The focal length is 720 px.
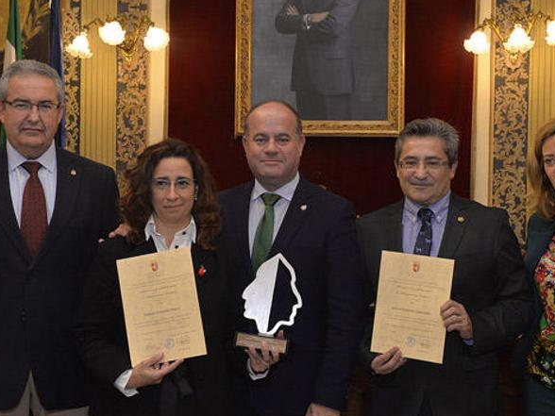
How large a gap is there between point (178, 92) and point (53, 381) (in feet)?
14.5

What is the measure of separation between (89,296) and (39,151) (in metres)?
0.59

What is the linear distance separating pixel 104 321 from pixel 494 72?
4978 millimetres

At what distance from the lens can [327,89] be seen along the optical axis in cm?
633

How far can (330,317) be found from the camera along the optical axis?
2.29 metres

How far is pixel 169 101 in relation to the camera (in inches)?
254

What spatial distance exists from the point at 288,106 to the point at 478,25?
4257mm

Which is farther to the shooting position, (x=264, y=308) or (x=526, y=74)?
(x=526, y=74)

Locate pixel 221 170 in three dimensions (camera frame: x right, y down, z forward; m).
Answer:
(-0.50, -0.34, 6.46)

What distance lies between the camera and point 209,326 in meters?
2.14

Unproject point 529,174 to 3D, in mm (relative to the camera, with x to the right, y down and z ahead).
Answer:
(906, -119, 2609)

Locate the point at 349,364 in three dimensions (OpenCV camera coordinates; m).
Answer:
(0.23, 0.49, 2.26)

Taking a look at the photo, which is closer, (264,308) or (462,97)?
(264,308)

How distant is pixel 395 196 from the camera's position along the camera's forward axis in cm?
640

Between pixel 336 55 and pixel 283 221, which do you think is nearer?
pixel 283 221

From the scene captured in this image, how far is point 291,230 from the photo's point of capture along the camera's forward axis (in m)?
2.34

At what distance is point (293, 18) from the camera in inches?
250

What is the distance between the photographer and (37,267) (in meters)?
2.32

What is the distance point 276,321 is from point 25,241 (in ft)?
2.79

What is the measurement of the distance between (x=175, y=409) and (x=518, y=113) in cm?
500

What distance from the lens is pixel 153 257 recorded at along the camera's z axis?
6.83ft
